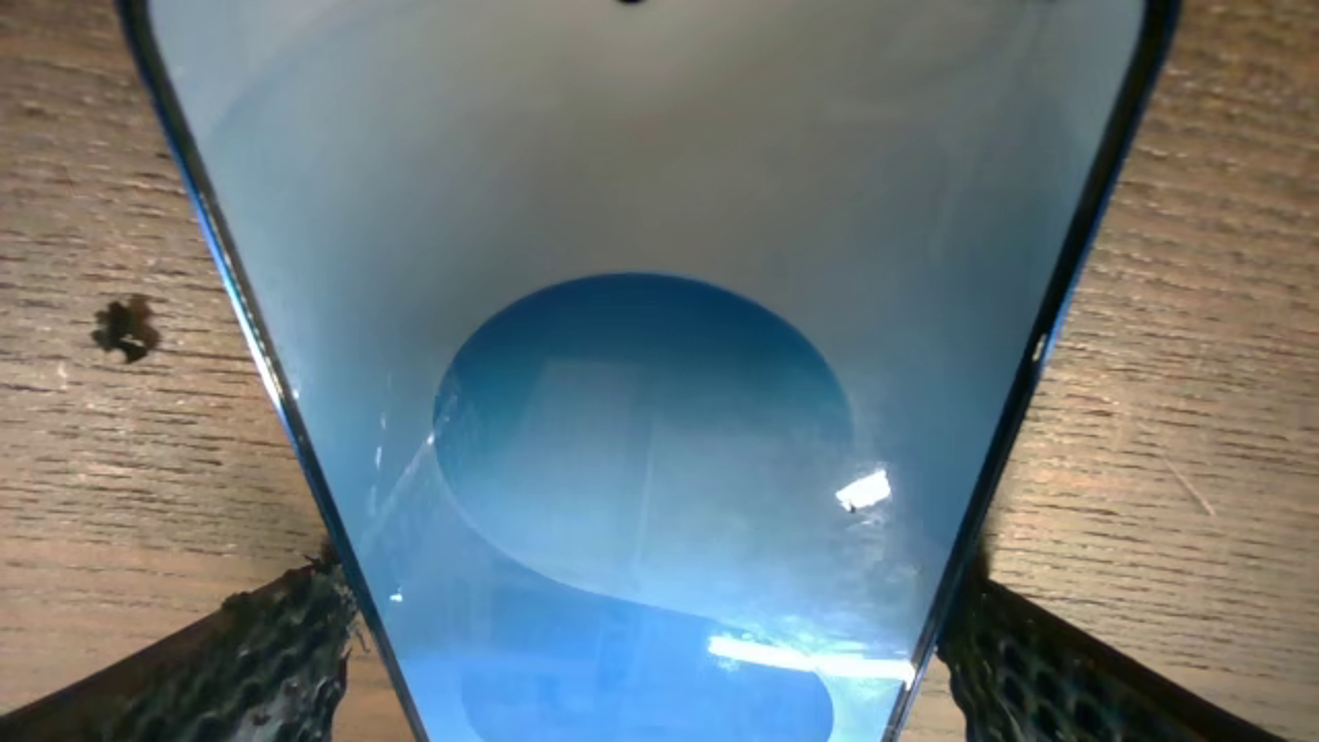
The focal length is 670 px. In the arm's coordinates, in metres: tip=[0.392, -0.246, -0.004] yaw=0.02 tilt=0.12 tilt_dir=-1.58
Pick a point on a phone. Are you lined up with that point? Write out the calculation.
Phone: at (648, 246)
Where the gripper would land: (653, 609)
Error right in the picture ≈ -0.001 m
Error up in the picture ≈ 0.054 m
Picture right, in the arm's axes = (cos(yaw), sin(yaw)) = (cos(0.02), sin(0.02)) = (1.000, 0.020)
Picture up, in the arm's axes = (-sin(yaw), cos(yaw)) = (-0.020, 1.000)
Move = error right × picture right + error up × picture up = -0.001 × (1.000, 0.020) + 0.054 × (-0.020, 1.000) = (-0.002, 0.054) m
New position = tip + move = (0.392, -0.246) + (-0.002, 0.054) = (0.390, -0.192) m
Distance to move = √((-0.002)² + 0.054²) = 0.054 m
Lined up (within 0.02 m)? 0.054 ≥ 0.02, so no
